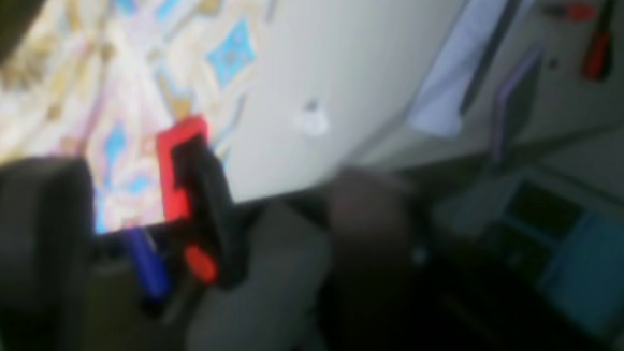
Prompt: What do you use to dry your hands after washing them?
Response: A towel

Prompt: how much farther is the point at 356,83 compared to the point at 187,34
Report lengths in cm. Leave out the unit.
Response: 15.1

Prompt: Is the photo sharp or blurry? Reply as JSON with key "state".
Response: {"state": "blurry"}

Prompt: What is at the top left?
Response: A colourful patterned cloth or sheet

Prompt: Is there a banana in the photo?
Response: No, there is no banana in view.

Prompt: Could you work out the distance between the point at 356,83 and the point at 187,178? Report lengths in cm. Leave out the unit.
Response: 16.7

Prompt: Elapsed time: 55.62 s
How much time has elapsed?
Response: The elapsed time is 55.62 s.

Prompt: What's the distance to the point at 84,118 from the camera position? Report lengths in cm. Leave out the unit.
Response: 22.9

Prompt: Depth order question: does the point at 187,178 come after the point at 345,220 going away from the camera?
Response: yes

